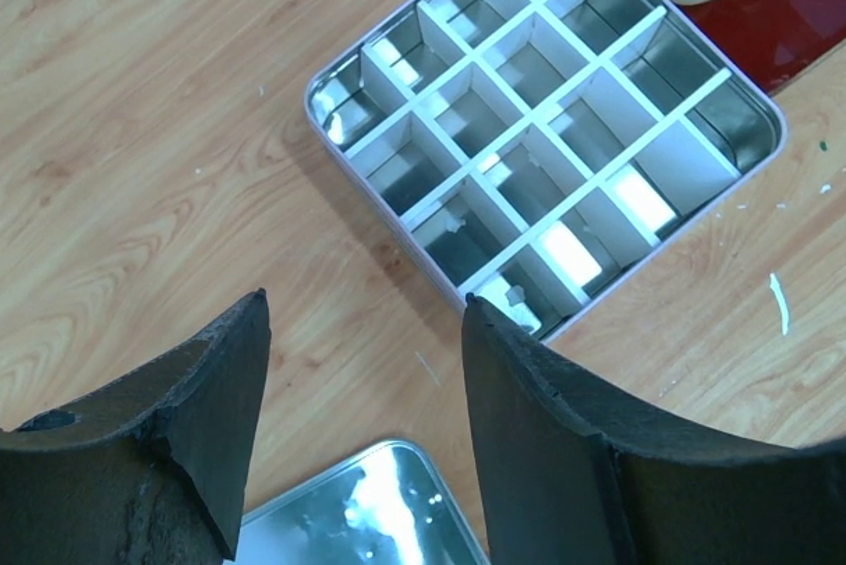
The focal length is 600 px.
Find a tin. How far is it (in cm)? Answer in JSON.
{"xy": [534, 117], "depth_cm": 30.7}
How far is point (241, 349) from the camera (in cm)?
11.1
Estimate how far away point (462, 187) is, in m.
0.330
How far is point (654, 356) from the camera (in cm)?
32.7
